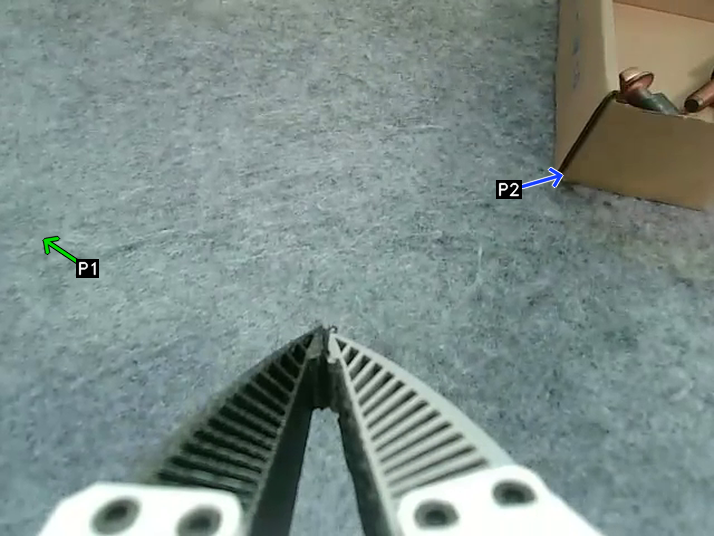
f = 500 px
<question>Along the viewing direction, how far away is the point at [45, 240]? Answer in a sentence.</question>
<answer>The depth is 20.1 centimetres.</answer>
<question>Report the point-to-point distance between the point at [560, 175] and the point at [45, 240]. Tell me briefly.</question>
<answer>Just about 22.1 centimetres.</answer>
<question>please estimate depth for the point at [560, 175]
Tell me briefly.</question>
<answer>23.0 centimetres, roughly.</answer>
